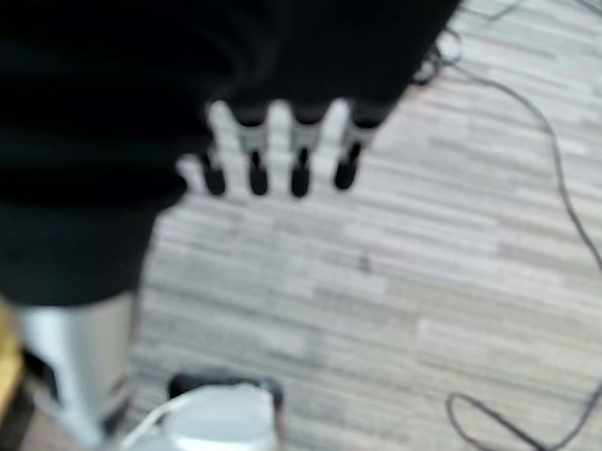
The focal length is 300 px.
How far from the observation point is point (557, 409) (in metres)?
0.580

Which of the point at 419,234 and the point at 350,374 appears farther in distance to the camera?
the point at 419,234

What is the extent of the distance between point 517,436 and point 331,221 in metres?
0.535

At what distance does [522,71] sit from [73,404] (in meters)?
1.335

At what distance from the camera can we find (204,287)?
2.007 ft

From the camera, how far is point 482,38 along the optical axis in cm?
100.2

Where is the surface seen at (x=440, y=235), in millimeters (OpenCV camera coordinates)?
(362, -11, 706)

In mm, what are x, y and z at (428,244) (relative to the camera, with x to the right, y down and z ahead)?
(328, 11, 694)

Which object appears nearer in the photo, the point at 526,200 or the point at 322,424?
the point at 322,424

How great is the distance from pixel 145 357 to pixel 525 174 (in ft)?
3.329

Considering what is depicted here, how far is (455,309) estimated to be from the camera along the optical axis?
0.641 metres

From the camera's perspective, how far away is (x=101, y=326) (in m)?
0.085

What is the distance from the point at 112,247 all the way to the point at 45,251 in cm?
1.4

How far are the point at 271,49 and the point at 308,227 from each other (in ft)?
2.021

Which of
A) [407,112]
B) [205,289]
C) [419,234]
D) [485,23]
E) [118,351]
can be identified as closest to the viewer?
[118,351]

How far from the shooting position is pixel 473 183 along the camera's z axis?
772 millimetres

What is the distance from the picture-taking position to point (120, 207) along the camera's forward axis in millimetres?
62

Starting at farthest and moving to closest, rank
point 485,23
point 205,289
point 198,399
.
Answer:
point 485,23 > point 205,289 > point 198,399

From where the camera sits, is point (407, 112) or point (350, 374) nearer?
point (350, 374)

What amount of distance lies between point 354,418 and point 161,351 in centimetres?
37.8

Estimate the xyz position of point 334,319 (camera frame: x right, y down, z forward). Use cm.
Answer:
(9.6, 16.5, 61.0)

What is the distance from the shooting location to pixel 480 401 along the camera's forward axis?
0.575m

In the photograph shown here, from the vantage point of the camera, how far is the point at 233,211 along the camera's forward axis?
682mm
